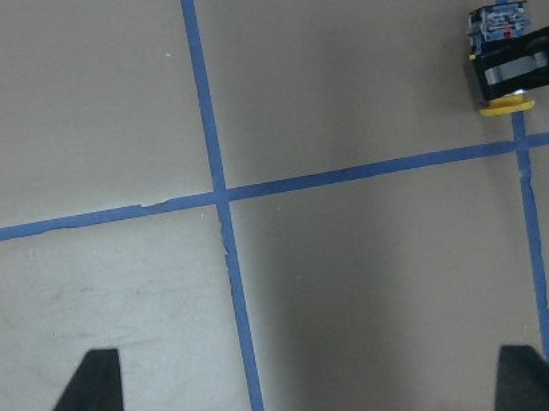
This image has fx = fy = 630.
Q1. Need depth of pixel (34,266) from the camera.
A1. 491 mm

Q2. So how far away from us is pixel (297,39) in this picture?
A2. 483 mm

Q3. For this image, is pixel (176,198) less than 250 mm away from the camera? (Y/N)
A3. N

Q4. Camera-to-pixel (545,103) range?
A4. 491 mm

